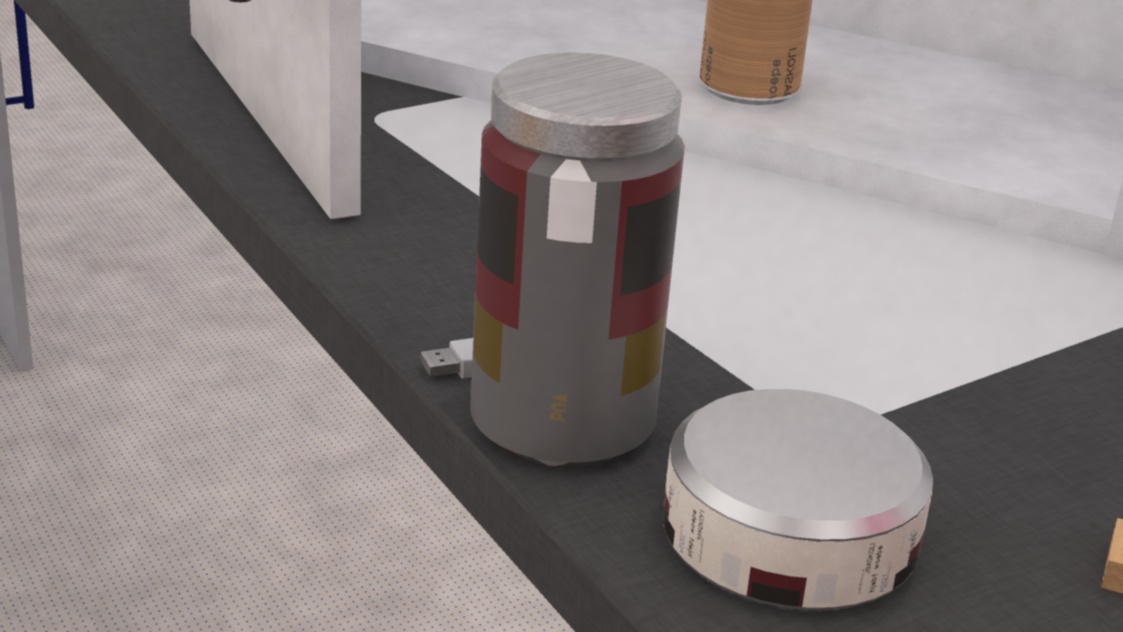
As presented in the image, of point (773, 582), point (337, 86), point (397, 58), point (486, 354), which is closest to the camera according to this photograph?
point (773, 582)

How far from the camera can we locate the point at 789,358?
663mm

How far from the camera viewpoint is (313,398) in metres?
1.88

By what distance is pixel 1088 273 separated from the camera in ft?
2.45

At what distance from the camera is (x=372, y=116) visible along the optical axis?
85.8cm

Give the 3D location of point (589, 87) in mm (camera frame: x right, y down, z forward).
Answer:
(9, -75, 545)

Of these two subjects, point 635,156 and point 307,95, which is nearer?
point 635,156

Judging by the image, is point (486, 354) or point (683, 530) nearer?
point (683, 530)

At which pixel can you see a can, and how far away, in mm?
(796, 500), 516 mm

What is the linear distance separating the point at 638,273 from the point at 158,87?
41.5 cm

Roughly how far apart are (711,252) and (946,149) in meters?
0.15

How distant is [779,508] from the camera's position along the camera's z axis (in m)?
0.51

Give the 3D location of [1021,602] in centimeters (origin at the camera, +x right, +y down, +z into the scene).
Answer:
(14.7, 9.2, 53.5)

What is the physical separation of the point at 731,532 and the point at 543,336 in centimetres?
9.3

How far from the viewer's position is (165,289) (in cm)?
207.8

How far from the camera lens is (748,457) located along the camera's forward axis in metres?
0.54

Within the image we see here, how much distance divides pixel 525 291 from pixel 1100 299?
30.2 cm

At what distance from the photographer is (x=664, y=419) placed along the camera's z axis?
2.030ft
